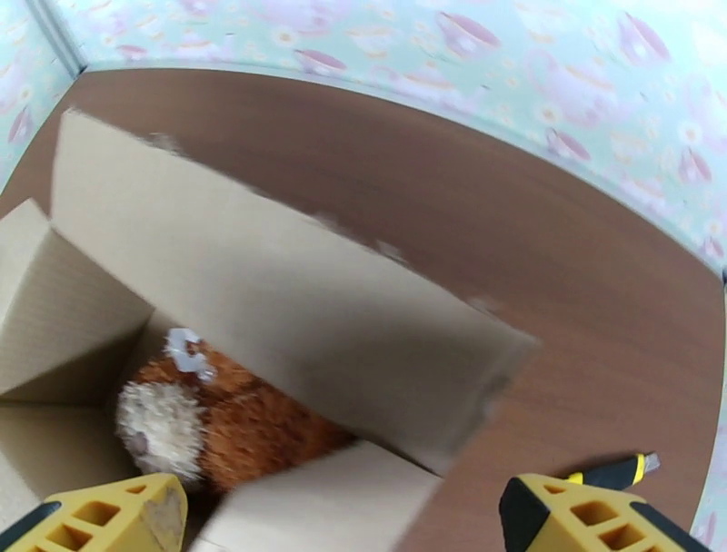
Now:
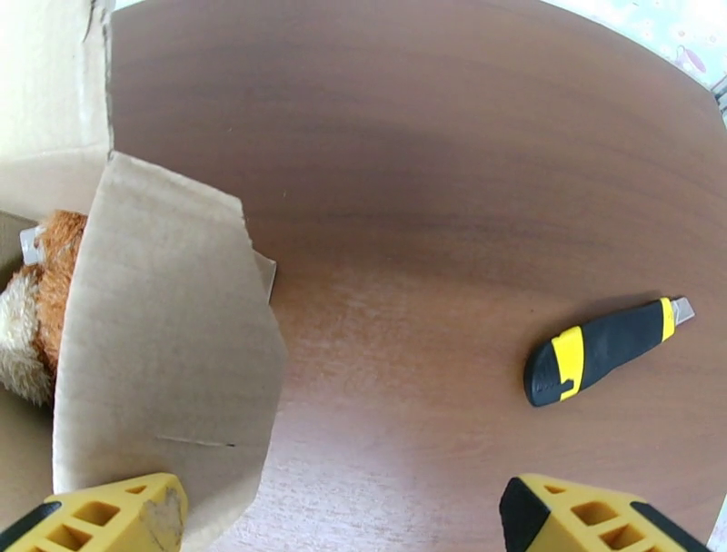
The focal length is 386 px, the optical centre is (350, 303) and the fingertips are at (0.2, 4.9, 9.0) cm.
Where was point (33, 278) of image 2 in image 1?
[194, 395]
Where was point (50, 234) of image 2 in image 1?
[220, 363]
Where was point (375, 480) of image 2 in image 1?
out of view
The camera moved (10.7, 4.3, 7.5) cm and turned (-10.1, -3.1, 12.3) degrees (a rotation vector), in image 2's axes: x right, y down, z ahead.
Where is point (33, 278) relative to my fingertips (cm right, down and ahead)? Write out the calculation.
In image 1: (194, 395)
Lens distortion: too large to triangulate
Depth by eye ≈ 15.3 cm
Right of the camera ≈ -17.6 cm
Down from the camera ≈ -1.4 cm
From the fingertips = (right, down, depth) - fingertips = (-17.6, -1.4, 15.3) - (0.2, 4.9, 9.0) = (-17.8, -6.3, 6.3) cm
Is that point where the fingertips would close? no
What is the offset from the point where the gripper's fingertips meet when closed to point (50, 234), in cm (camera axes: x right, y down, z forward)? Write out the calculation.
In image 1: (220, 363)
Lens distortion: too large to triangulate
Depth by eye ≈ 15.5 cm
Right of the camera ≈ -16.3 cm
Down from the camera ≈ -3.8 cm
From the fingertips = (right, down, depth) - fingertips = (-16.3, -3.8, 15.5) - (0.2, 4.9, 9.0) = (-16.5, -8.7, 6.5) cm
Is that point where the fingertips would close? no
